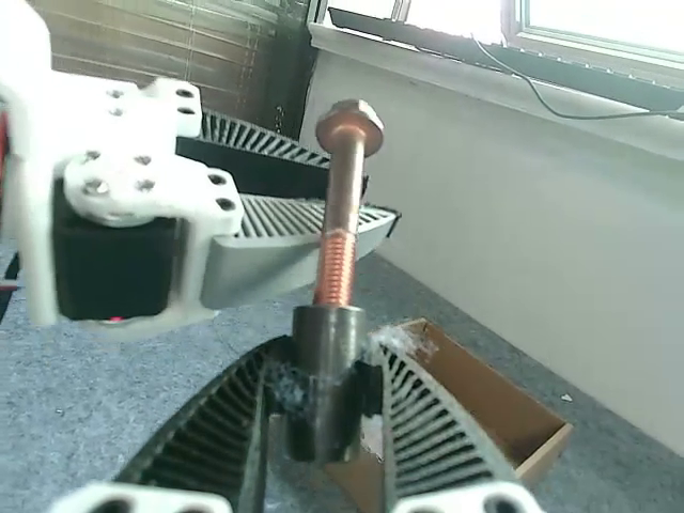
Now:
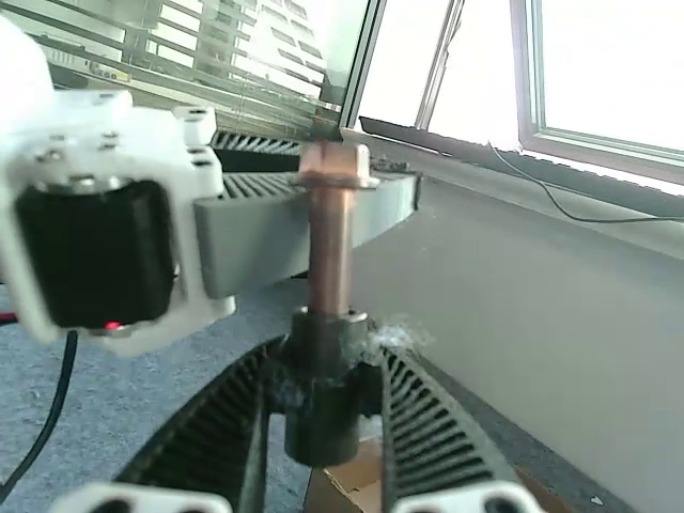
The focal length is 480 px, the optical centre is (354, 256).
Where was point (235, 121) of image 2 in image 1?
[188, 14]
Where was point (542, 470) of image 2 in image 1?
[516, 372]
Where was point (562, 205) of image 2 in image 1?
[548, 102]
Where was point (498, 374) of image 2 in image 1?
[475, 283]
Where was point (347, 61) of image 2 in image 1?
out of view
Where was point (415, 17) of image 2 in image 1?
out of view
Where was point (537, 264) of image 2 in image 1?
[518, 169]
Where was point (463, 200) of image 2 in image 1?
[442, 102]
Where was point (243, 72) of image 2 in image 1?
out of view
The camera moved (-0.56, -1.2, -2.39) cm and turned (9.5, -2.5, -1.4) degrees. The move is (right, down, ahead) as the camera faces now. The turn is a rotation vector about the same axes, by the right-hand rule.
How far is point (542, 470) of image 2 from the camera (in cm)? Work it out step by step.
In image 1: (516, 372)
Lens distortion: small
Without the rotation = (516, 372) rotated by (-9.5, 2.5, 1.4) degrees = (546, 468)
Parallax in x = 546 - 542 = 4 px, too small to triangulate
Estimated depth: about 48.5 cm
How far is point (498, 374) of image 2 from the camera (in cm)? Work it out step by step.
In image 1: (475, 283)
Lens distortion: small
Without the rotation = (475, 283) rotated by (-9.5, 2.5, 1.4) degrees = (499, 369)
Parallax in y = 369 - 374 = -5 px, too small to triangulate
Estimated depth: about 57.7 cm
